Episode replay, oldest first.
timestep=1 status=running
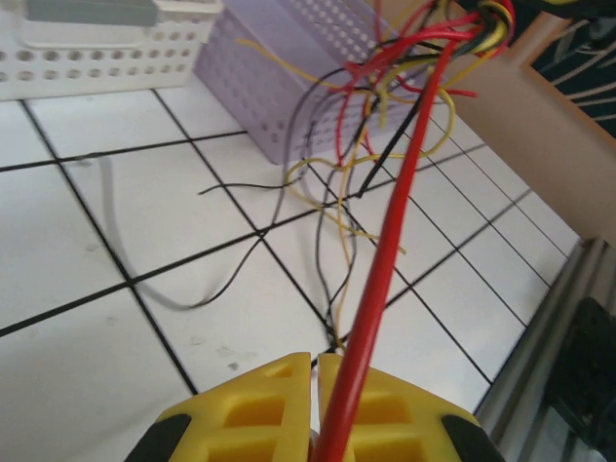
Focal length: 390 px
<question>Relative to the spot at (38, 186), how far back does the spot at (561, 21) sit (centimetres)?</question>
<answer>34.1 cm.</answer>
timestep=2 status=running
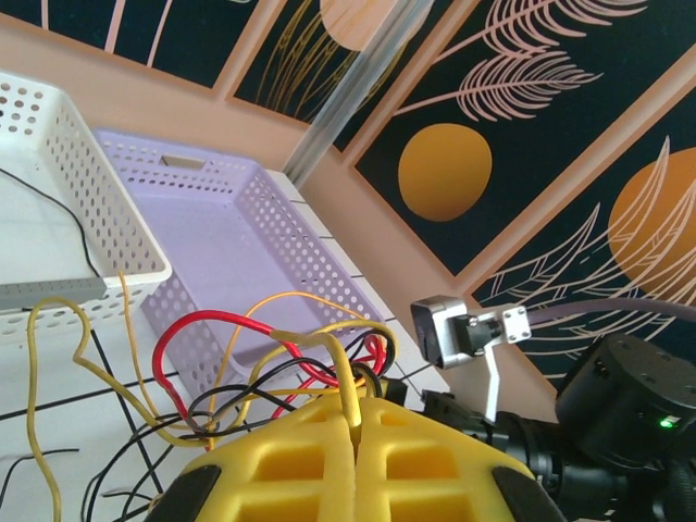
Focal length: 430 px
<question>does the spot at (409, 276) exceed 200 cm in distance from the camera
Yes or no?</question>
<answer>No.</answer>
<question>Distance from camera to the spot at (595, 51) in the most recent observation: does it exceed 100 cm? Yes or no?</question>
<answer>No.</answer>
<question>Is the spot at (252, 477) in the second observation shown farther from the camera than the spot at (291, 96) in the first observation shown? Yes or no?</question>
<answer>No.</answer>
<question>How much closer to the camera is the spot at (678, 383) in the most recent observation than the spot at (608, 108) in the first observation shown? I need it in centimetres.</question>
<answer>33.8 cm.</answer>
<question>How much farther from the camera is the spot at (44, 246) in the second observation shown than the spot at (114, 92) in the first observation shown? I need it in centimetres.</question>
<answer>10.6 cm.</answer>
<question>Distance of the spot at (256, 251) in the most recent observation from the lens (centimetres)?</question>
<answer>63.5 cm.</answer>
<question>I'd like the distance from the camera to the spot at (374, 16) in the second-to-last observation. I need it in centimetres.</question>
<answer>48.4 cm.</answer>
